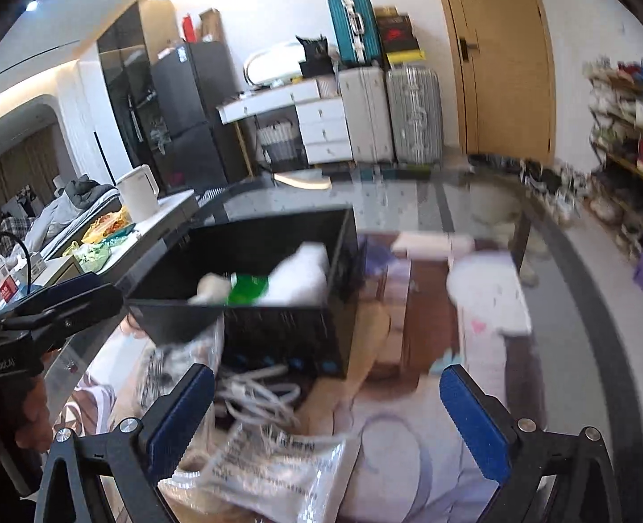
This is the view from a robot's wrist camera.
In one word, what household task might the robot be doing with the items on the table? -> Tidying
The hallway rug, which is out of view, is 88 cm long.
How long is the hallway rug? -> The hallway rug is 88 cm long.
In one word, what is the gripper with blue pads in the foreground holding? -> Nothing
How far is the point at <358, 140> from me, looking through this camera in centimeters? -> 189
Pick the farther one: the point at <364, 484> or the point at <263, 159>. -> point at <263, 159>
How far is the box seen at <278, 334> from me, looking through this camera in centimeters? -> 17
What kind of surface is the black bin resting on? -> A glass table
